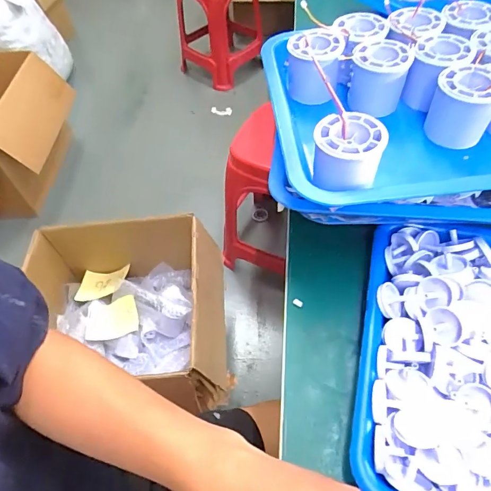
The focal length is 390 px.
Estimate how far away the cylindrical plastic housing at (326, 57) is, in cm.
40.4
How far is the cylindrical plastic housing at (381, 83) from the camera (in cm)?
39.0
